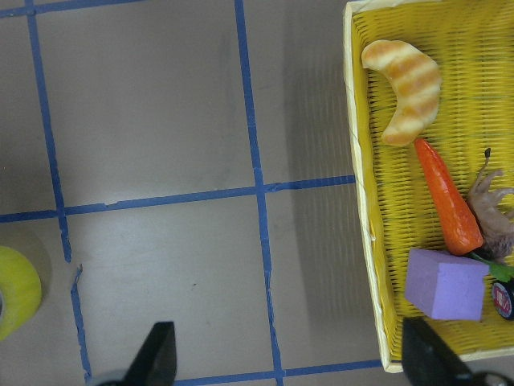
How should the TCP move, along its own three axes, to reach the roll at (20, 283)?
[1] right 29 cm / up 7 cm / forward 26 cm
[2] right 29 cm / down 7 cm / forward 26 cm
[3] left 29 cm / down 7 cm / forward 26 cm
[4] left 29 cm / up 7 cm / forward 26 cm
3
